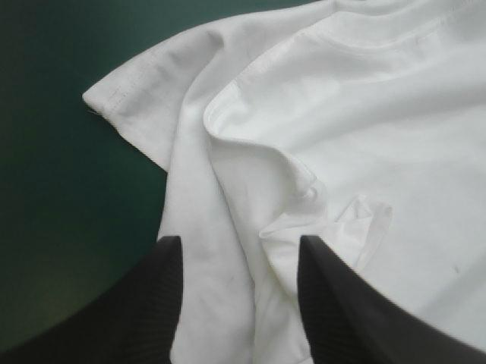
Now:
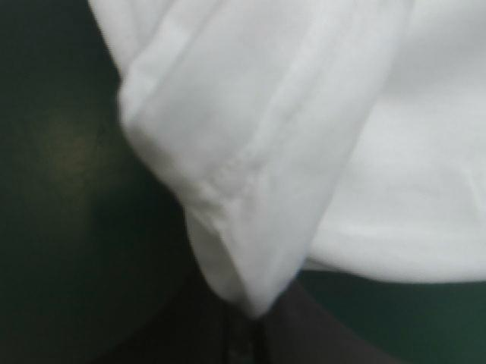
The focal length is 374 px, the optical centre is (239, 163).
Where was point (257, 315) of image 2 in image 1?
on the gripper
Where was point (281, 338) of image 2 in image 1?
on the gripper
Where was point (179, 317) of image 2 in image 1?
on the gripper
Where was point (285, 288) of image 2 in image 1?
on the gripper
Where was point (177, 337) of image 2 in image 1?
on the gripper
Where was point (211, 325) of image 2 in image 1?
on the gripper
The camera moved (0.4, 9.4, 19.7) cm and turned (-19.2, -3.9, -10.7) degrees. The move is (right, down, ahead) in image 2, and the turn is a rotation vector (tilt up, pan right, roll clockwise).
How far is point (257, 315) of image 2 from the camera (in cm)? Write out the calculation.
Same point in image 1: it moves with the camera, so can't triangulate
Depth by eye ≈ 8.3 cm
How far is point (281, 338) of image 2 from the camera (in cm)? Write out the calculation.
Same point in image 1: it moves with the camera, so can't triangulate
Depth by eye ≈ 6.5 cm
